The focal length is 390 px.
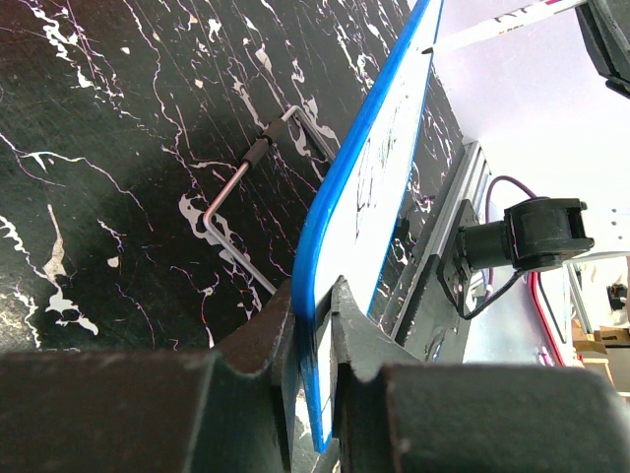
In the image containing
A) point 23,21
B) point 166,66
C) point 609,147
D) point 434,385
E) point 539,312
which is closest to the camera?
point 434,385

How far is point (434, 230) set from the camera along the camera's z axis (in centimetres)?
52.4

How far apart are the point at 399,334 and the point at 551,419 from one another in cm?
38.2

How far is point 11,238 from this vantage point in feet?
0.538

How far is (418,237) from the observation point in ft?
1.554

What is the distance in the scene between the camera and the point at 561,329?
90.2 centimetres

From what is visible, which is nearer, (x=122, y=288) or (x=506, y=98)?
(x=122, y=288)

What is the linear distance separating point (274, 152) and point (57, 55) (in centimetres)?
14.9

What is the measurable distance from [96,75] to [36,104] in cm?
3.8

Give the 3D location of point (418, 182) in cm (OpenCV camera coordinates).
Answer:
(13.5, -7.5, 50.5)

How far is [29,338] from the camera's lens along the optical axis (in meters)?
0.162

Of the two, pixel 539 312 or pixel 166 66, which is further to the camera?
pixel 539 312

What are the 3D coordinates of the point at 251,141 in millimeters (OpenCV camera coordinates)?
(-49, -74, 287)

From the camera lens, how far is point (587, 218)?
46.0cm

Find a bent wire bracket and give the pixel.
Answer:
[232, 183]

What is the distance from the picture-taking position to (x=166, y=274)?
0.705 ft

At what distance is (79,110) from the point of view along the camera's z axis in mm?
196

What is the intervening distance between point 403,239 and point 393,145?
249 mm
